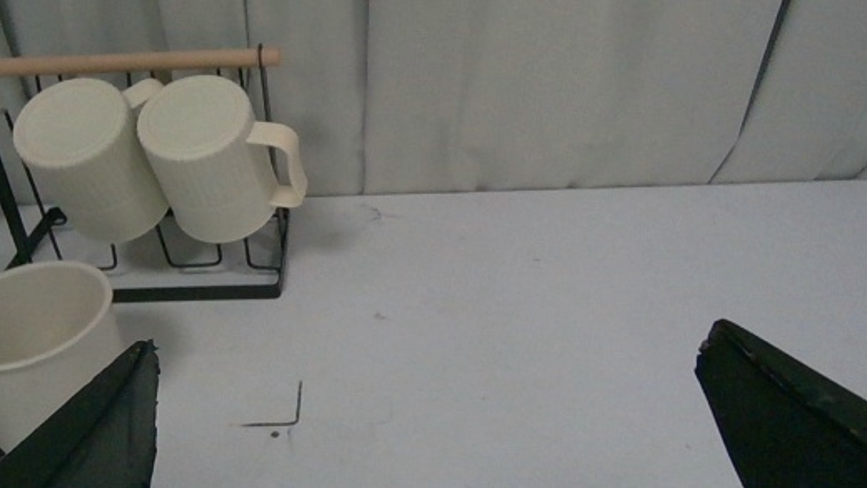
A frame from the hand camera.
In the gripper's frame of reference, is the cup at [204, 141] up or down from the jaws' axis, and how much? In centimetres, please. Down: 11.1 centimetres.
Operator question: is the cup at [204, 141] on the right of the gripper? Nope.
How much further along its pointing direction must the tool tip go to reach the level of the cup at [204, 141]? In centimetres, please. Approximately 30.5 centimetres.
